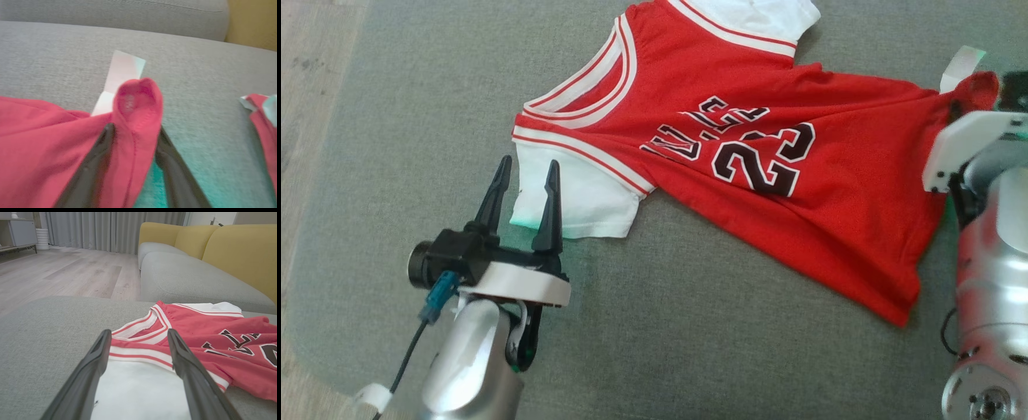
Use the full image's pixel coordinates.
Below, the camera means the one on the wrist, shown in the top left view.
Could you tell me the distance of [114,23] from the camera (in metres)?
0.316

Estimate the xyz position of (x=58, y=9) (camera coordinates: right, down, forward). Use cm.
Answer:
(-16.5, -19.4, 29.5)

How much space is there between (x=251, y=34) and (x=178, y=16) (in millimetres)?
194

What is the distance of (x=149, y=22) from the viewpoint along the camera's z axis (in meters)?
0.320

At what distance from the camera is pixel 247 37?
37.1 centimetres

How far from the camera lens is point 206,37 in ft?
1.168

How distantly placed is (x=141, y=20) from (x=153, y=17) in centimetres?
2.4

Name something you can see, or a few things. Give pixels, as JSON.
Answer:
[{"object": "white tag", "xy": [121, 75]}]

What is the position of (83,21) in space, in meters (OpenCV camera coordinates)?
(-0.119, -0.177, 0.312)

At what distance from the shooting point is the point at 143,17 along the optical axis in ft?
1.029

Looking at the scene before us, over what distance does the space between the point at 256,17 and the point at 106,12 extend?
343 millimetres

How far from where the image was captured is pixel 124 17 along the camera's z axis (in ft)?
1.023

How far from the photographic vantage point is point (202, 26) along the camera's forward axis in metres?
0.338

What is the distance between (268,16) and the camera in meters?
0.325
